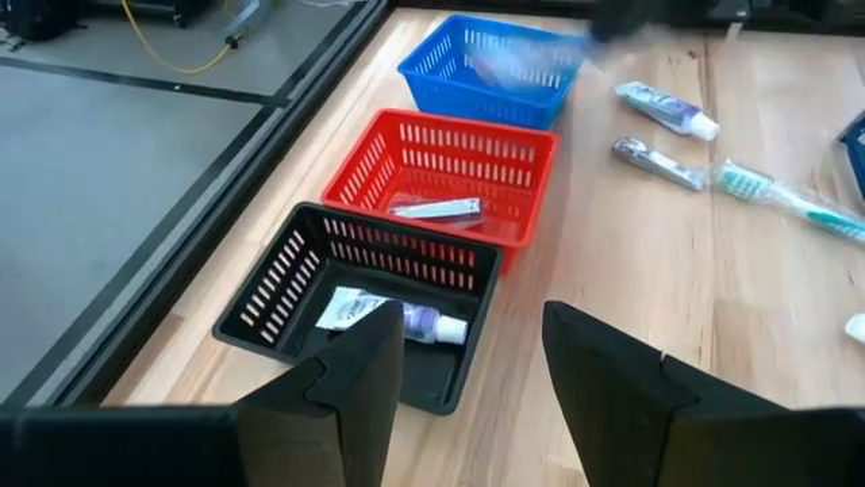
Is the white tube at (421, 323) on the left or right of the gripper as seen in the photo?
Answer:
Left.
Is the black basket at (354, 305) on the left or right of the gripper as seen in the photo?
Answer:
Left.
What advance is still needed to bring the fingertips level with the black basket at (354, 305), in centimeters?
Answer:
Approx. 17.5 cm.
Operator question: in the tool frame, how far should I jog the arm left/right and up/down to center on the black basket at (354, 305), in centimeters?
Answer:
6.7 cm to the left and 8.6 cm down.
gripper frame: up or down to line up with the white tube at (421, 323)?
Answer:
Down.
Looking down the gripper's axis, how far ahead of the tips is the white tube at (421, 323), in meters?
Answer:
Approx. 0.154 m.
